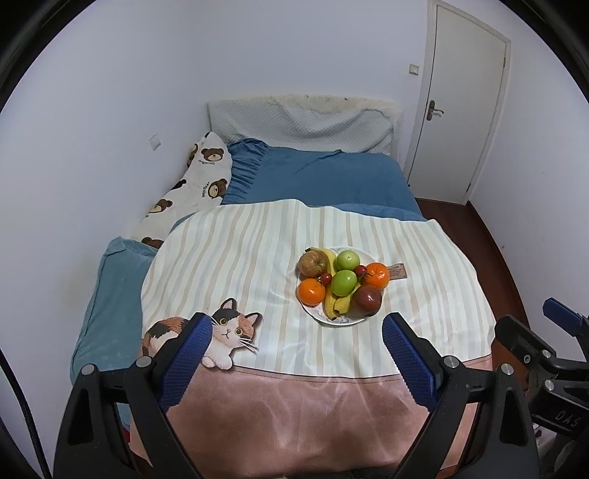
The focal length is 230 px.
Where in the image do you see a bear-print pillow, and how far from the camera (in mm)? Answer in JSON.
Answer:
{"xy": [195, 184], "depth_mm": 1194}

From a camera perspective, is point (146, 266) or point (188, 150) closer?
point (146, 266)

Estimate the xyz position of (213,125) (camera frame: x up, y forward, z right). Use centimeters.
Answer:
(97.2, 148.9, -64.9)

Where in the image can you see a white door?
[467, 99]

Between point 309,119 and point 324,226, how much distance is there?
3.947 feet

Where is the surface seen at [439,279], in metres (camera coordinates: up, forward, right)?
(-0.070, 0.463, 0.339)

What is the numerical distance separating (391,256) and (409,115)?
147.4 cm

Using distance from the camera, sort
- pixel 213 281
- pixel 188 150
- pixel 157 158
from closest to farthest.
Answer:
pixel 213 281
pixel 157 158
pixel 188 150

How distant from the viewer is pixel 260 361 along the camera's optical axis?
1.289 ft

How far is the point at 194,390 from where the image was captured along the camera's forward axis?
0.35 metres

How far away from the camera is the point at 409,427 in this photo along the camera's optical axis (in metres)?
0.29

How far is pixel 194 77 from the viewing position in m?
1.11

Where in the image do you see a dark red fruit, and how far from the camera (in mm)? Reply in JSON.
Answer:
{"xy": [367, 300], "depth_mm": 413}

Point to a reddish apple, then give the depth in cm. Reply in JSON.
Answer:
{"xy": [312, 263], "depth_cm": 48.3}

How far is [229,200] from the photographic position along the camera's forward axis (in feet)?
3.96

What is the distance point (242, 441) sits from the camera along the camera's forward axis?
0.944ft

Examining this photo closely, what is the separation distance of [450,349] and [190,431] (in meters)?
0.55

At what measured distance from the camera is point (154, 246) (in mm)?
888

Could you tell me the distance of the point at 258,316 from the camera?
1.470ft

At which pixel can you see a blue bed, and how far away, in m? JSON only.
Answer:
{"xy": [324, 177], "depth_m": 1.329}

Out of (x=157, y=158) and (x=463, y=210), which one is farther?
(x=463, y=210)

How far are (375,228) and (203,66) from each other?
1659mm

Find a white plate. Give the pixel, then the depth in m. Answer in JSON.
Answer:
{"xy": [338, 320], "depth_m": 0.460}
